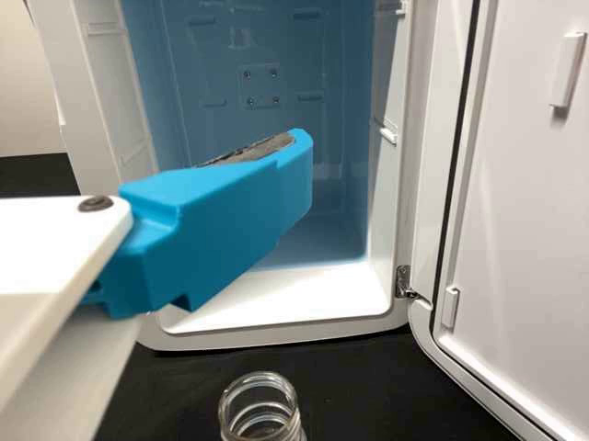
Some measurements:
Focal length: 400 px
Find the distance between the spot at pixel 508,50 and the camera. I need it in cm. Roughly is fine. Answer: 22 centimetres
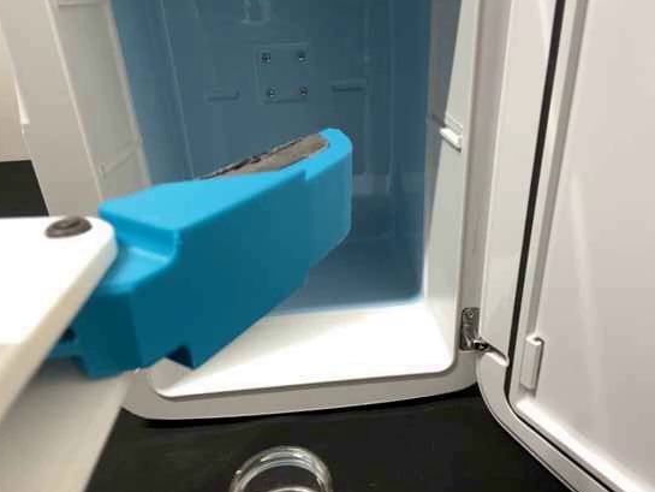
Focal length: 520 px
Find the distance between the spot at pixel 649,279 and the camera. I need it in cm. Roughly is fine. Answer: 24 centimetres
